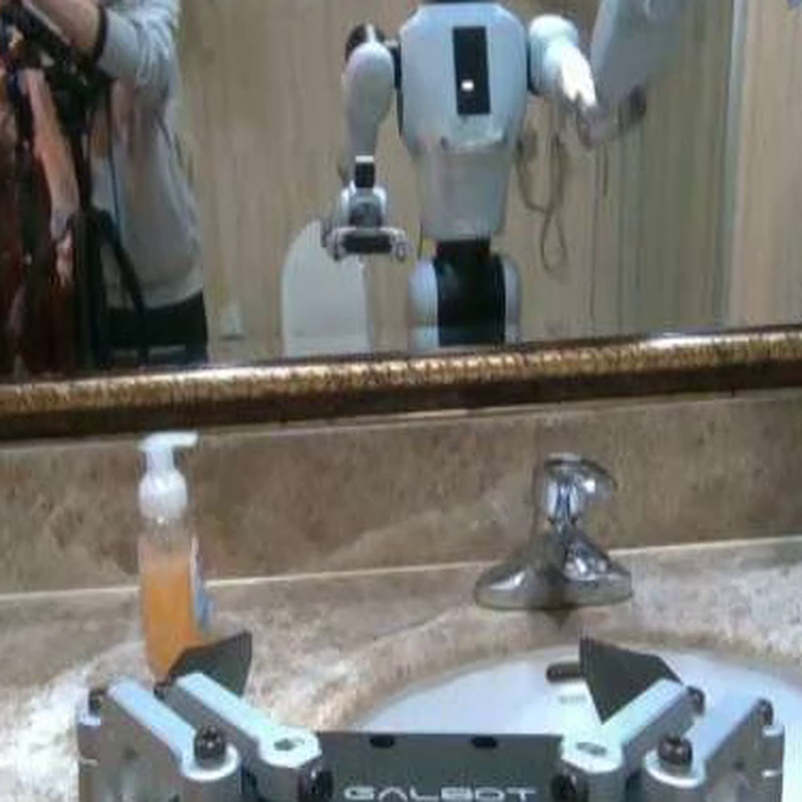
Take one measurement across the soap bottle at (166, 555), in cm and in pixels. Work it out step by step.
Real size ≈ 4.5 cm
Edges: (139, 557), (196, 554)
Apparent size = sqrt((196 - 139)^2 + (557 - 554)^2) = 57 px
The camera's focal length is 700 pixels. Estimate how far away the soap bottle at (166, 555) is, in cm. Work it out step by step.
Depth = focal length * real size / apparent size = 700 * 4.5 / 57 = 55.3 cm
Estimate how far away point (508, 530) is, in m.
0.711
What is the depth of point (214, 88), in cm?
237.9
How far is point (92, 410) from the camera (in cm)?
63.4
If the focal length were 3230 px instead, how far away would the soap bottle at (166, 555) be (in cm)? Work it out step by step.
Depth = focal length * real size / apparent size = 3230 * 4.5 / 57 = 255.0 cm
